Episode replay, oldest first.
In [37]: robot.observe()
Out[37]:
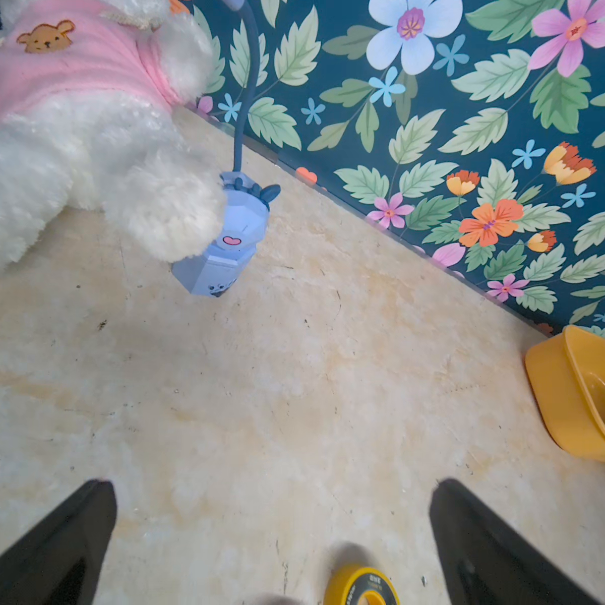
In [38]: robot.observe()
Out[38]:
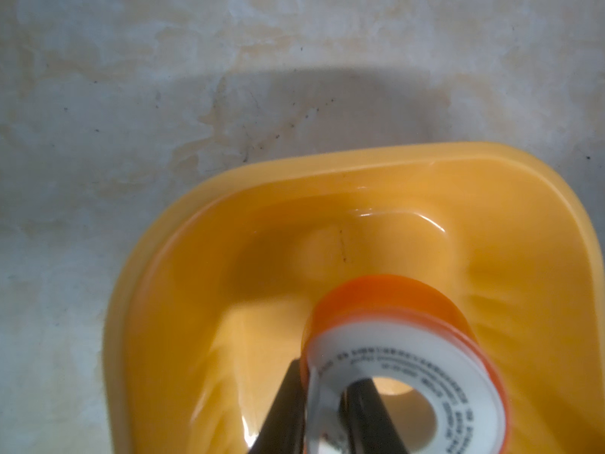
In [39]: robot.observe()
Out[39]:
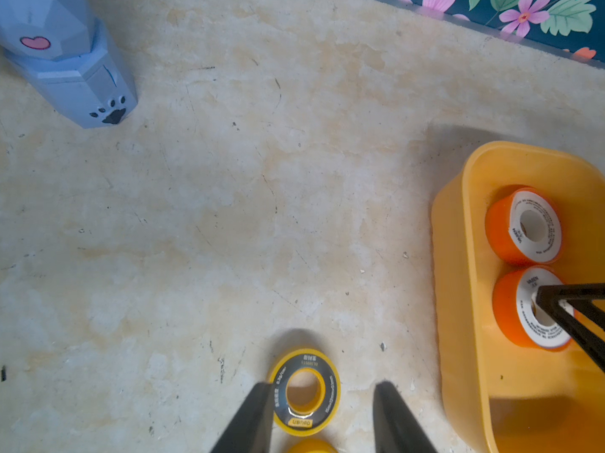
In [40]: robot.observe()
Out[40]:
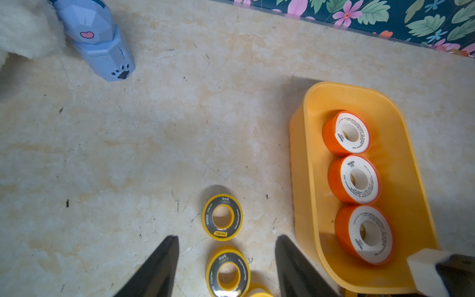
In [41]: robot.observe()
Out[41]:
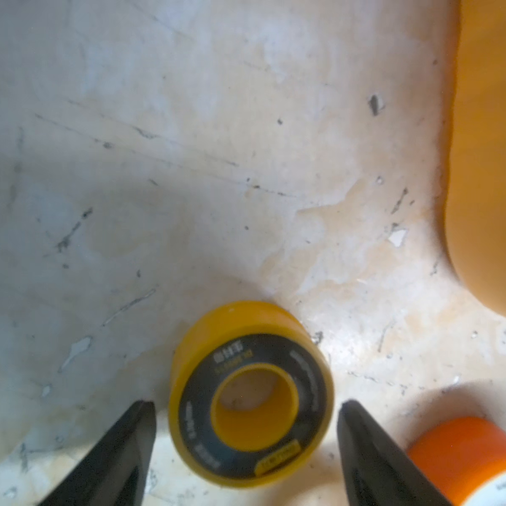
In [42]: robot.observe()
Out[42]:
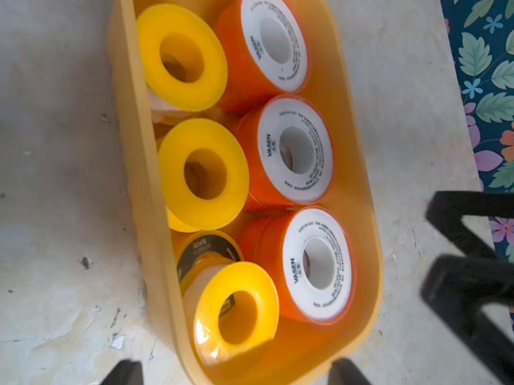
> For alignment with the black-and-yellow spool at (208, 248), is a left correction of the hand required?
yes
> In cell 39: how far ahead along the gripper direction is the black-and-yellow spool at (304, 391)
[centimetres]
8.3 cm
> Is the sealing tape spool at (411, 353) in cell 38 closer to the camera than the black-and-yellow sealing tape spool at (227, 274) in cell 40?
yes
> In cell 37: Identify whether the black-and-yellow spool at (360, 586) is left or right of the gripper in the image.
right
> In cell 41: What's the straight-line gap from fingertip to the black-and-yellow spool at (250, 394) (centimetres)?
1.2 cm
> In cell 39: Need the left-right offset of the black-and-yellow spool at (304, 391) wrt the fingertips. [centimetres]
left by 1.9 cm
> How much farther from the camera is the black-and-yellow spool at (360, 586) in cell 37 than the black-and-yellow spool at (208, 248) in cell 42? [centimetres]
4.8 cm
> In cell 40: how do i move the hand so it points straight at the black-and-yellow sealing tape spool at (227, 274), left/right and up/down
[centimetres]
left by 0.3 cm, down by 14.4 cm
